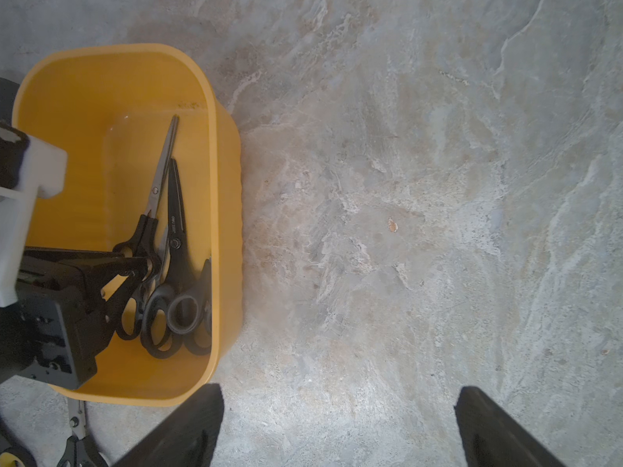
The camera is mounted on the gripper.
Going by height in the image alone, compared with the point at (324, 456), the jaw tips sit higher.
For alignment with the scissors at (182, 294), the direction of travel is left.
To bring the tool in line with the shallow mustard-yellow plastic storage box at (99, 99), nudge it left.
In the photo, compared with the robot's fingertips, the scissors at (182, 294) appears higher.
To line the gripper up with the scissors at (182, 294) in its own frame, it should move 5.9 inches to the left and 2.4 inches down.
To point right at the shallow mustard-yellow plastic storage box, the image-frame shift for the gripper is up.
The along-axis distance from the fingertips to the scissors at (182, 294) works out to 5.5 inches.
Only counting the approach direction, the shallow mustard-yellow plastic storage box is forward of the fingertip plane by 7.7 inches.
